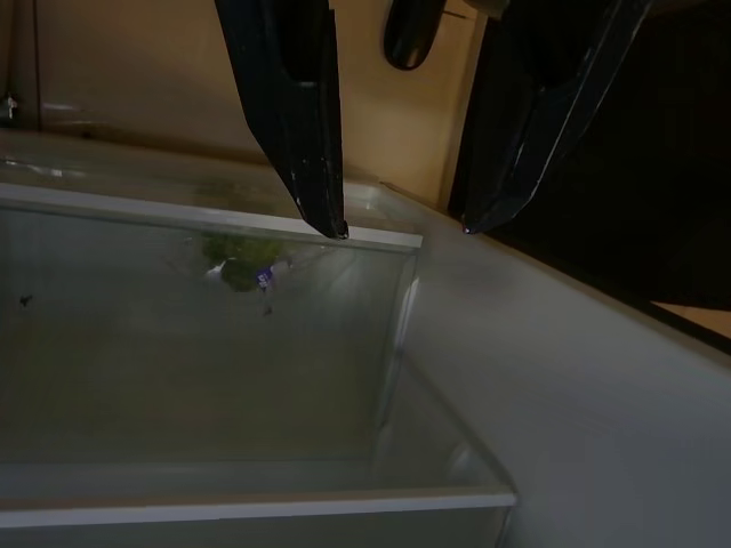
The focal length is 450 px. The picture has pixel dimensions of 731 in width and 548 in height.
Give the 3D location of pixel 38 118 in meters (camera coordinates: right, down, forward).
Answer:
(-0.437, -0.221, 0.602)

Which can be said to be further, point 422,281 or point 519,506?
point 422,281

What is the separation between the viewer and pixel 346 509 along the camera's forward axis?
0.239 m

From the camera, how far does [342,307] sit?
0.478 meters

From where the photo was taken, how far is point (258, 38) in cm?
6.4

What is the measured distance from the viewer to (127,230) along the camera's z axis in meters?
0.403

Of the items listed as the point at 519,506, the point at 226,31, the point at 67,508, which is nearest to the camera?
the point at 226,31

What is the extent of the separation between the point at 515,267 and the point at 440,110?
50.7 centimetres

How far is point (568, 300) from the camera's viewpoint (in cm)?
24.7

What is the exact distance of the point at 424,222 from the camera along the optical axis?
0.455m

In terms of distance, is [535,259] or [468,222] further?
[535,259]

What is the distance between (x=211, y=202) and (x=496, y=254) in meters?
0.255

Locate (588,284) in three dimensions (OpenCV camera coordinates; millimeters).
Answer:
(122, 1, 243)

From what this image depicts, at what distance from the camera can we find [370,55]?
67.9cm

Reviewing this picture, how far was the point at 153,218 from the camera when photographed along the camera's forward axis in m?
0.394

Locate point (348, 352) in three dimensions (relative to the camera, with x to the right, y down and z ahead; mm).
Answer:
(-16, 76, 493)

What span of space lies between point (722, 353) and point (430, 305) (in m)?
0.261

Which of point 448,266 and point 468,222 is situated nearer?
point 468,222

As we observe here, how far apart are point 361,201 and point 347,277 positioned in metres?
0.222

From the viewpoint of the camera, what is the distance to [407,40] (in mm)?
672

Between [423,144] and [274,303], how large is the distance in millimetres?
410

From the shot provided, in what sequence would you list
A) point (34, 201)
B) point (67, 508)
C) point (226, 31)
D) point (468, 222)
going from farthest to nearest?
point (34, 201), point (67, 508), point (468, 222), point (226, 31)

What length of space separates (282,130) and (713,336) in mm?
199
